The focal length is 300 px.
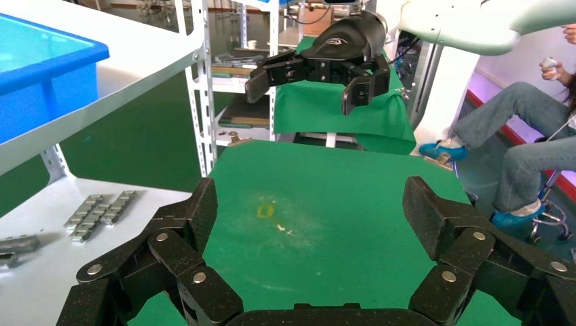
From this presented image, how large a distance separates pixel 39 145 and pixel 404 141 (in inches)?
60.38

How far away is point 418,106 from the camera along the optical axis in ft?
7.107

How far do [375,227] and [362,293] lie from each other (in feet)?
0.518

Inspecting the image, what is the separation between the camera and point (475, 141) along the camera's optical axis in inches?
68.37

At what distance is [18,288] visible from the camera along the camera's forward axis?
0.551m

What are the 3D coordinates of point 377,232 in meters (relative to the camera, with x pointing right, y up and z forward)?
(0.171, -0.128, 0.570)

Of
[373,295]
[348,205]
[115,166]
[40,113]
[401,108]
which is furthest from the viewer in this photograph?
[115,166]

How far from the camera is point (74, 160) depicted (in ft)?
6.967

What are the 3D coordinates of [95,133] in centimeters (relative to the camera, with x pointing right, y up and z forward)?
(-161.7, 27.8, 245.3)

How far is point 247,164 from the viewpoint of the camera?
73.6 cm

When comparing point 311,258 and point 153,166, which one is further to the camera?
point 153,166

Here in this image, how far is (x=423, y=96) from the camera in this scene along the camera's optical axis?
82.78 inches

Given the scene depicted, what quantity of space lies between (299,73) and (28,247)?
0.683 m

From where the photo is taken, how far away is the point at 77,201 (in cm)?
76.7

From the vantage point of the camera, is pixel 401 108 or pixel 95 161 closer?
pixel 401 108

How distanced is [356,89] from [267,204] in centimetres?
36.6

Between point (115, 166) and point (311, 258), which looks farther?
point (115, 166)

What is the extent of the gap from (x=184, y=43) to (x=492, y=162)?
2660 mm

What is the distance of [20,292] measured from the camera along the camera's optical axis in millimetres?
545

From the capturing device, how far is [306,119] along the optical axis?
5.009 feet

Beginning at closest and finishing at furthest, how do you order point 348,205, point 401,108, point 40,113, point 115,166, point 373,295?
point 40,113, point 373,295, point 348,205, point 401,108, point 115,166

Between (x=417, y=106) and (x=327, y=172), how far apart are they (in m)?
1.740

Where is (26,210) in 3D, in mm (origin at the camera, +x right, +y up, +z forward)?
(-649, -110, 724)
